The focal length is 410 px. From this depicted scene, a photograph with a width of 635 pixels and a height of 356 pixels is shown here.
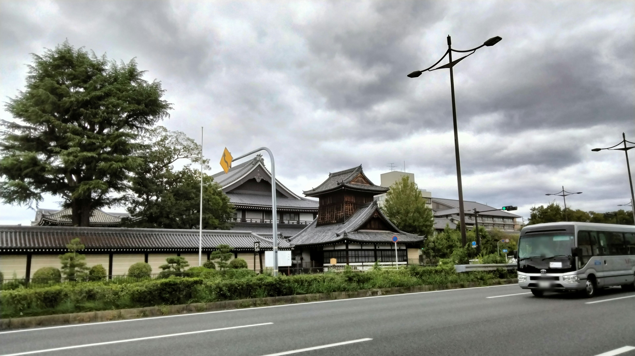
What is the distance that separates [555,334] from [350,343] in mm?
3539

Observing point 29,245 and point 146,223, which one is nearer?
point 29,245

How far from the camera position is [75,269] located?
20.5 meters

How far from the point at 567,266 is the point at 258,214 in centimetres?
3930

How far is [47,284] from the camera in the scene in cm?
1379

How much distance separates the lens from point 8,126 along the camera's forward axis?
2672 cm

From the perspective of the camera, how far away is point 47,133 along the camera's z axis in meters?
27.2

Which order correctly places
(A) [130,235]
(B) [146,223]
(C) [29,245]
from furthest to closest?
(B) [146,223]
(A) [130,235]
(C) [29,245]

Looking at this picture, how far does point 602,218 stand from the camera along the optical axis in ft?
175

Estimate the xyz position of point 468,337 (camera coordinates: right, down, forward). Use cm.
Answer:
(251, 266, 691)

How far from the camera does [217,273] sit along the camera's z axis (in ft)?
61.9

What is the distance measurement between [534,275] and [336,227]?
3009 centimetres

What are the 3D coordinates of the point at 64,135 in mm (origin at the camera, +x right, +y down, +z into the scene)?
(-16155, -2695, 26453)

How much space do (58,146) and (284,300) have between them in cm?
2133

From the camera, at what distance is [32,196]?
26375 mm

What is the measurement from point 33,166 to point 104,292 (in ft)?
59.4

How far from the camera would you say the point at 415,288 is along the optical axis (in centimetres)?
1698

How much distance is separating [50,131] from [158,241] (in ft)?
33.2

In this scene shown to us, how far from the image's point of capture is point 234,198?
46.2 m

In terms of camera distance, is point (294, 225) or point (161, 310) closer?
point (161, 310)

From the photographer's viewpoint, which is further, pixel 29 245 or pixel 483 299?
pixel 29 245

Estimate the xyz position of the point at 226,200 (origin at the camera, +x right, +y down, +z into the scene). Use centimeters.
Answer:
(-827, 203, 3781)

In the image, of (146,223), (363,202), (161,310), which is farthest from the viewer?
(363,202)
